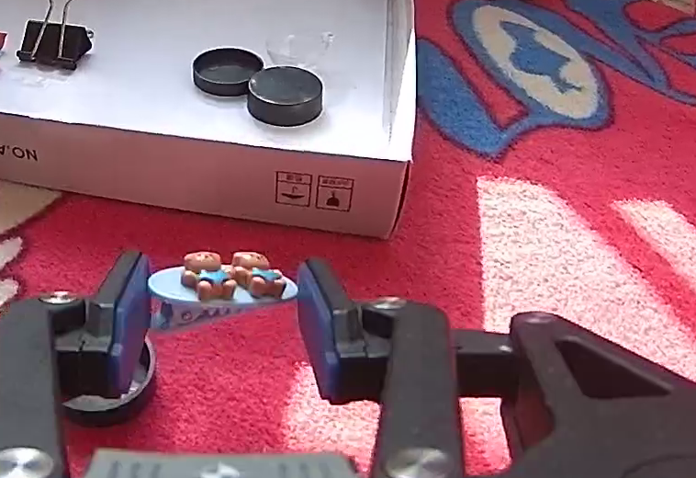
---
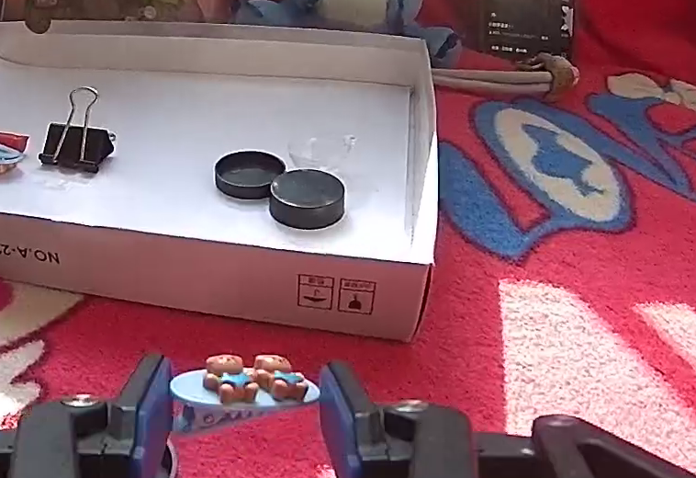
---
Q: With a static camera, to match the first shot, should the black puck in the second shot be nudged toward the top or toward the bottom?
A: toward the top
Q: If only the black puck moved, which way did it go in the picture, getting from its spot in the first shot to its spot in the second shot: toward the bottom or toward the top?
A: toward the bottom
